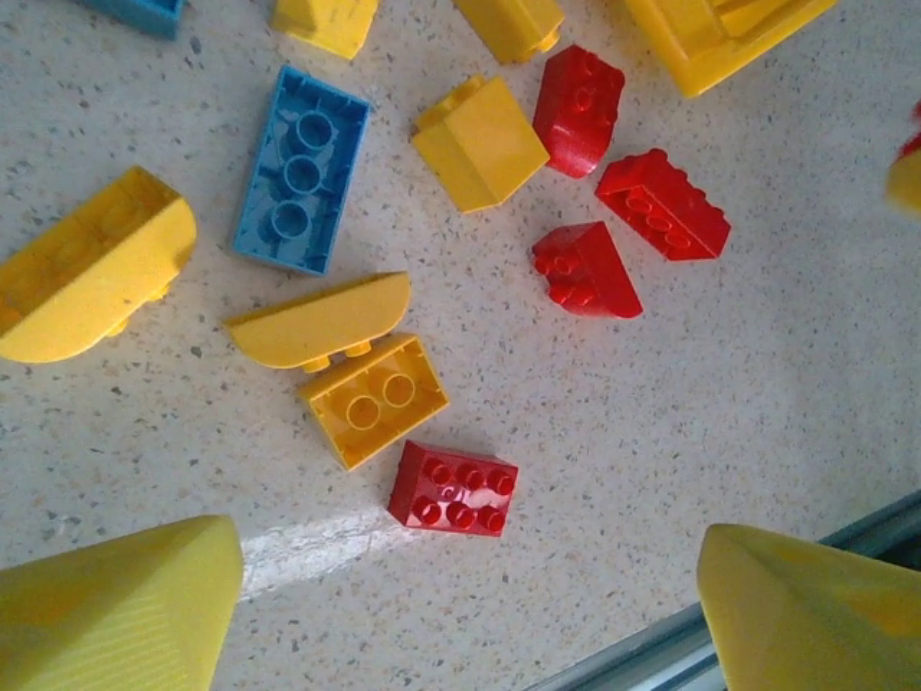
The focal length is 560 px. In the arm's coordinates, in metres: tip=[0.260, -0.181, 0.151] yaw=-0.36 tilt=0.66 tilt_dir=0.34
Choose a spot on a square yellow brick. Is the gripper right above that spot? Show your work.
Square yellow brick: pixel (373, 400)
Spot straight below the gripper: (284, 413)
Error right in the image ≈ 0.028 m
Error up in the image ≈ 0.005 m
Image right, in the arm's axes = (cos(yaw), sin(yaw)) = (cos(-0.36), sin(-0.36)) = (0.936, -0.352)
Image up, in the arm's axes = (-sin(yaw), cos(yaw)) = (0.352, 0.936)
Move = error right × image right + error up × image up = 0.028 × (0.936, -0.352) + 0.005 × (0.352, 0.936) = (0.028, -0.005) m
New position = tip + move = (0.260, -0.181) + (0.028, -0.005) = (0.288, -0.186) m
Distance to move = √(0.028² + (-0.005)²) = 0.028 m
Lined up (within 0.02 m)? 0.028 ≥ 0.02, so no
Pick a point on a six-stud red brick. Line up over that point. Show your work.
Six-stud red brick: pixel (455, 490)
Spot straight below the gripper: (284, 413)
Error right in the image ≈ 0.065 m
Error up in the image ≈ -0.036 m
Image right, in the arm's axes = (cos(yaw), sin(yaw)) = (cos(-0.36), sin(-0.36)) = (0.936, -0.352)
Image up, in the arm's axes = (-sin(yaw), cos(yaw)) = (0.352, 0.936)
Move = error right × image right + error up × image up = 0.065 × (0.936, -0.352) + (-0.036) × (0.352, 0.936) = (0.048, -0.057) m
New position = tip + move = (0.260, -0.181) + (0.048, -0.057) = (0.308, -0.238) m
Distance to move = √(0.048² + (-0.057)²) = 0.075 m
Lined up to begin with (within 0.02 m)? 0.075 ≥ 0.02, so no
